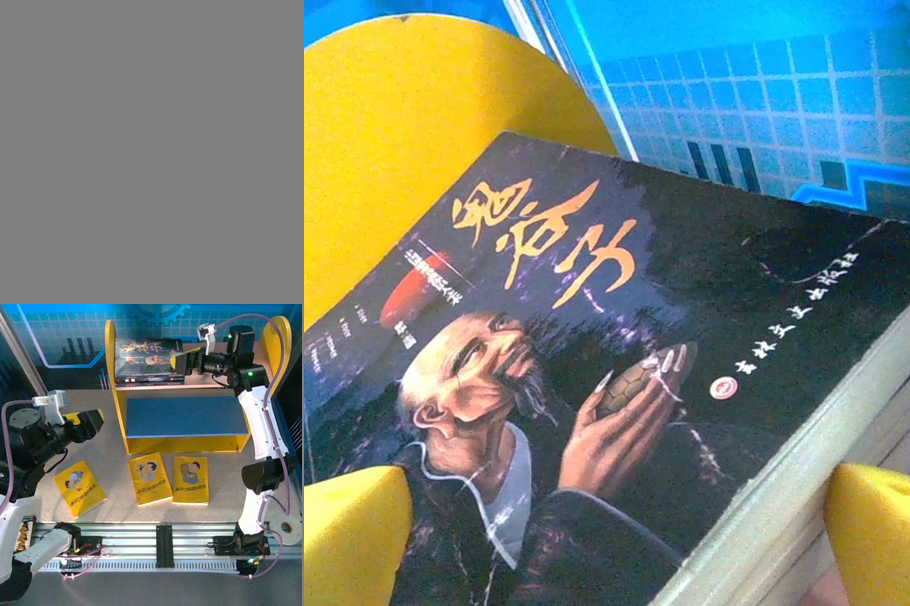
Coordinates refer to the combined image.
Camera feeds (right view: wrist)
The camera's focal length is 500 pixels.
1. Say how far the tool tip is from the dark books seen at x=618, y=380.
about 3.0 centimeters
